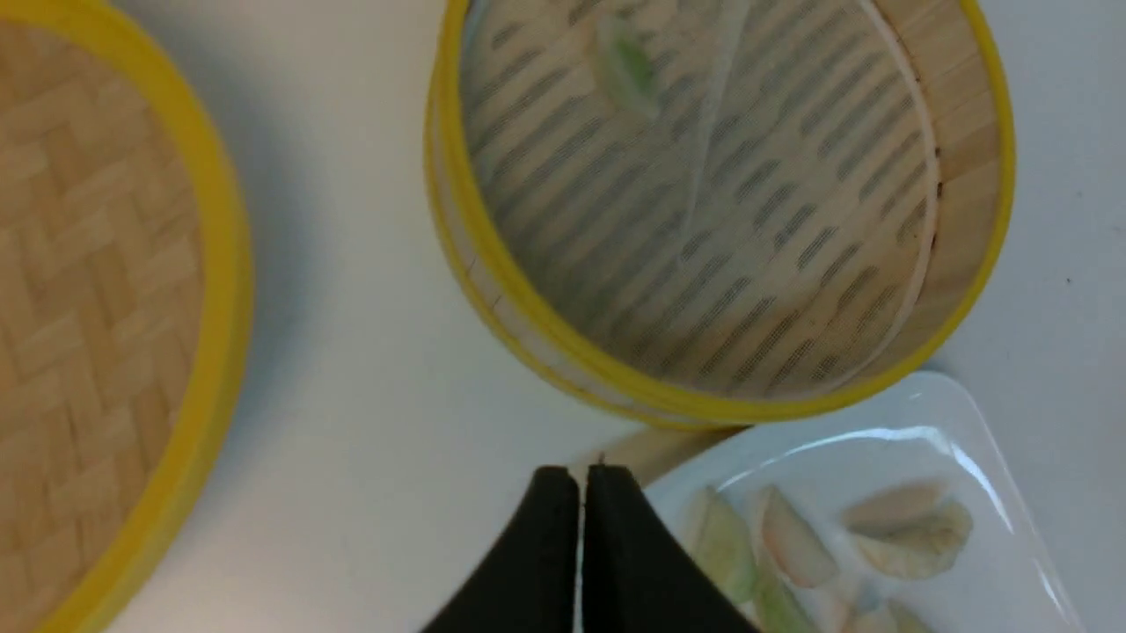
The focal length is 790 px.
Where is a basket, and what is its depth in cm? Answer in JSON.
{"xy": [527, 308], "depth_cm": 30.0}
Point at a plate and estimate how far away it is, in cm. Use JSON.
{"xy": [881, 440], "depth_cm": 38.5}
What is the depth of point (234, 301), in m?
0.270
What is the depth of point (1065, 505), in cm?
42.5
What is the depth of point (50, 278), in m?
0.280
